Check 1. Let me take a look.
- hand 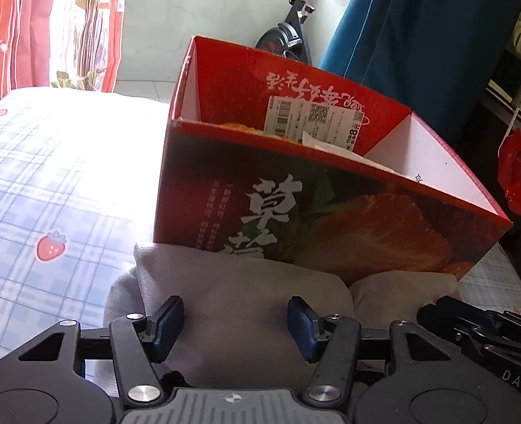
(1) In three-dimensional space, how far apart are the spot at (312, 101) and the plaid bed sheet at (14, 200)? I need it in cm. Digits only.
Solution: 34.4
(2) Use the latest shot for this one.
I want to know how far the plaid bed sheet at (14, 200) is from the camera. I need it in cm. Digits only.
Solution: 21.3
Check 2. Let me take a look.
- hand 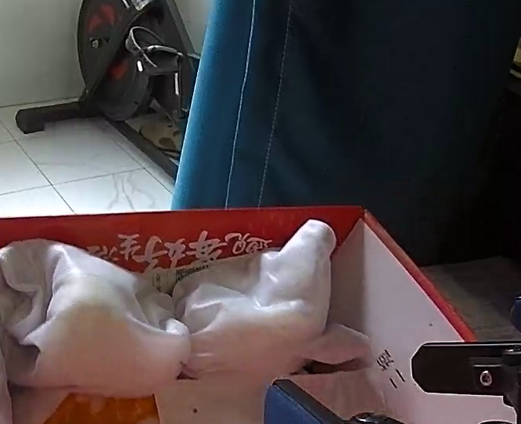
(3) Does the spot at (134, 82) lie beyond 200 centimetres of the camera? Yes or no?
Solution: no
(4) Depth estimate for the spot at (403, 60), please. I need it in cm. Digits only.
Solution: 49.8
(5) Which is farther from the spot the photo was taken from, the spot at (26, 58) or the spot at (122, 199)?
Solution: spot at (26, 58)
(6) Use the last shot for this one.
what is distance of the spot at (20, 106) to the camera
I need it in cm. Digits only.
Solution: 194.7
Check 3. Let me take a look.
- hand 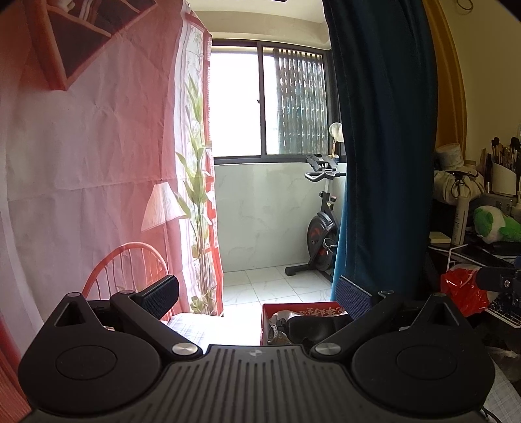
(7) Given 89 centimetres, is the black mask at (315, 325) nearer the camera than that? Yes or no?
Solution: yes
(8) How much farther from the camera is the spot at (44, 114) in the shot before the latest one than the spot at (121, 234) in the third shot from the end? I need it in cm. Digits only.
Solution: 158.2
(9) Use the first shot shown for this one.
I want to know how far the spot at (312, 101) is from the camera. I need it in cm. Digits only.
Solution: 35.9
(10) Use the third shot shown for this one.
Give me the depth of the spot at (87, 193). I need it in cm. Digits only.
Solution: 38.8
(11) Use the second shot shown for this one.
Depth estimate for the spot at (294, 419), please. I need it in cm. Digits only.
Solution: 12.3
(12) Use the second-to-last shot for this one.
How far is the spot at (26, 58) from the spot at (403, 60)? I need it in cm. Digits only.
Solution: 173.6
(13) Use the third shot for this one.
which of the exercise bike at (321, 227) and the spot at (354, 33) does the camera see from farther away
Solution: exercise bike at (321, 227)
